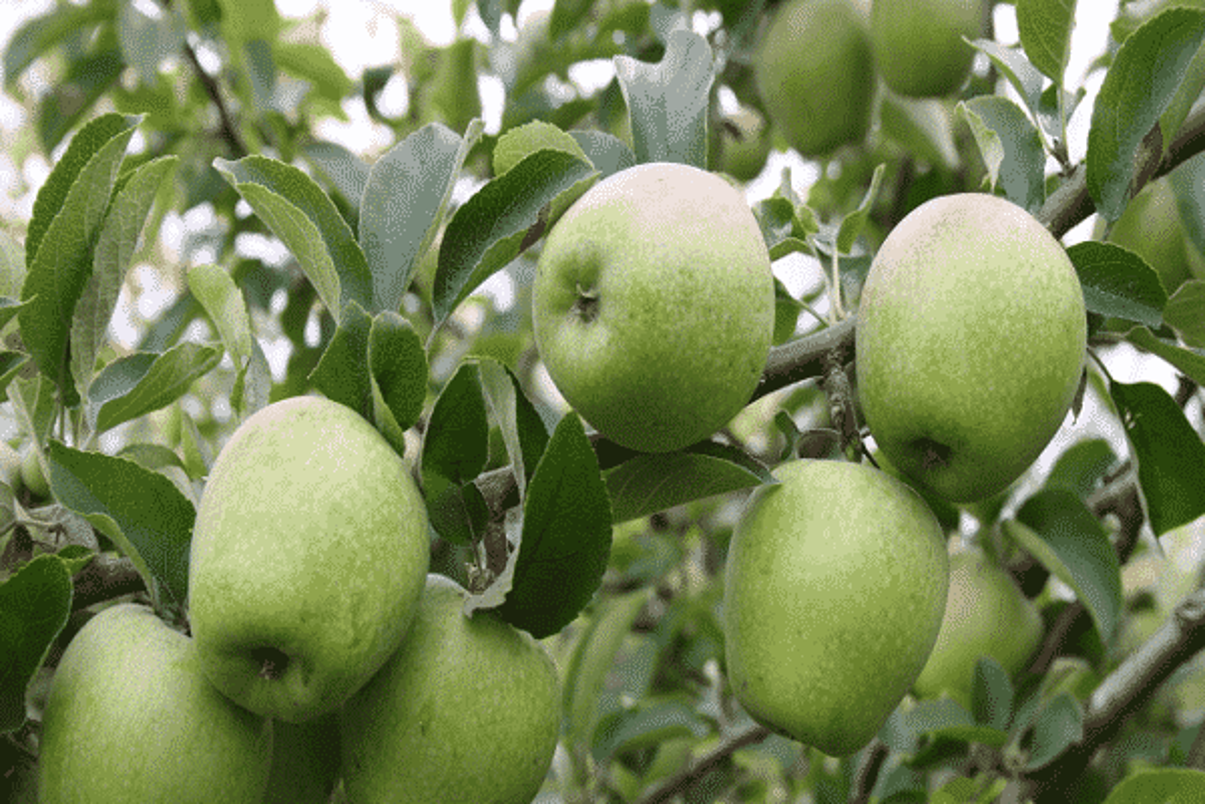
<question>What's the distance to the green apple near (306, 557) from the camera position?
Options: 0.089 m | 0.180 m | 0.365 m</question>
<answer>0.365 m</answer>
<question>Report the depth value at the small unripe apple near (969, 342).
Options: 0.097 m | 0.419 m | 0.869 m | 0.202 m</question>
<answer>0.419 m</answer>
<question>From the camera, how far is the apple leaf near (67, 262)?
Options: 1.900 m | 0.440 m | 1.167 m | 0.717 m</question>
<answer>0.440 m</answer>
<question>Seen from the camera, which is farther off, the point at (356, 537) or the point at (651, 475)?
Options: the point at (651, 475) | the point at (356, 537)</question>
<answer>the point at (651, 475)</answer>
